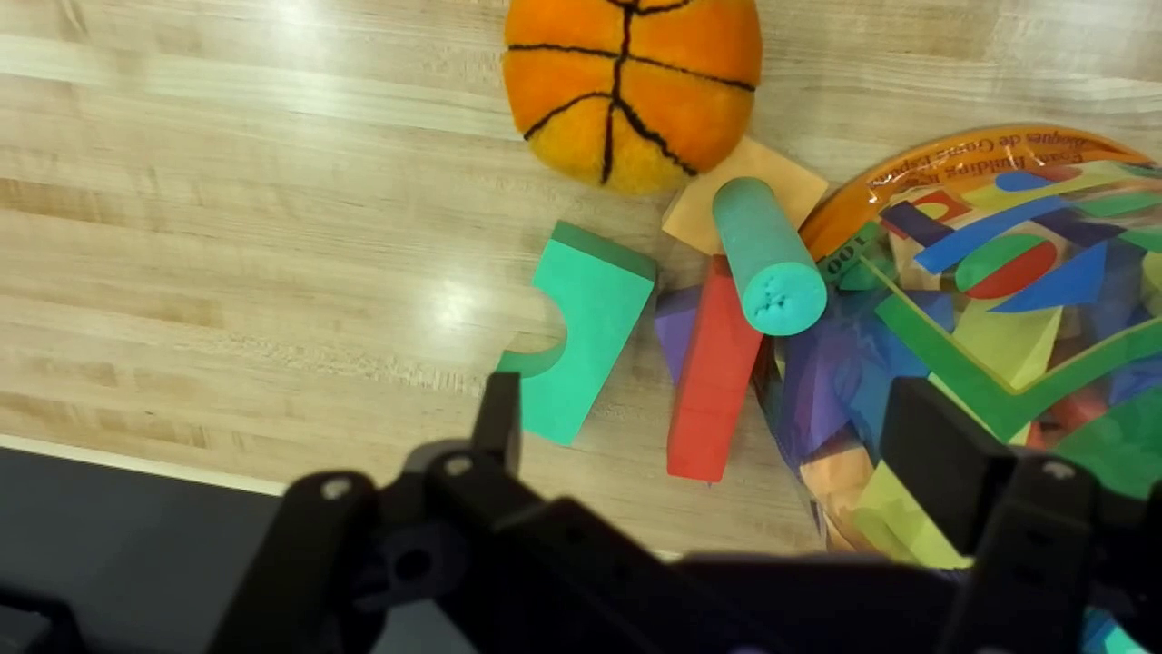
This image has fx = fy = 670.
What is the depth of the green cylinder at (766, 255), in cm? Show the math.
Actual size ≈ 3.6 cm
Edge pixels: (730, 268), (803, 244)
Size in pixels = √((803 - 730)² + (268 - 244)²) = 77 px
Depth = focal length · actual size / size in pixels = 670 · 3.6 / 77 = 31.3 cm
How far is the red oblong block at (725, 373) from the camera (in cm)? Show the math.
Actual size ≈ 4.2 cm
Edge pixels: (684, 362), (749, 380)
Size in pixels = √((749 - 684)² + (380 - 362)²) = 67 px
Depth = focal length · actual size / size in pixels = 670 · 4.2 / 67 = 42.0 cm
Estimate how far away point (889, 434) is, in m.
0.159
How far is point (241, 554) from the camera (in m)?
2.110
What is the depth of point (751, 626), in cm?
7.2
